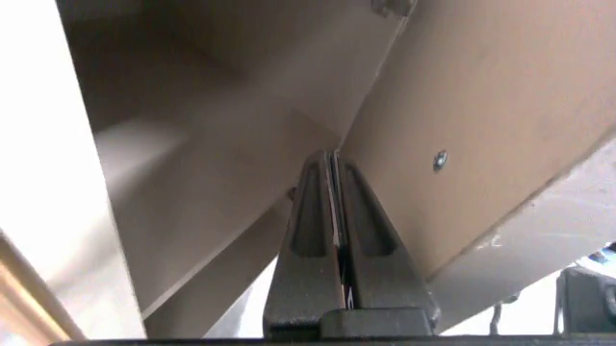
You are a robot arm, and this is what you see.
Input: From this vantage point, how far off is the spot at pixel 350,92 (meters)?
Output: approx. 0.397 m
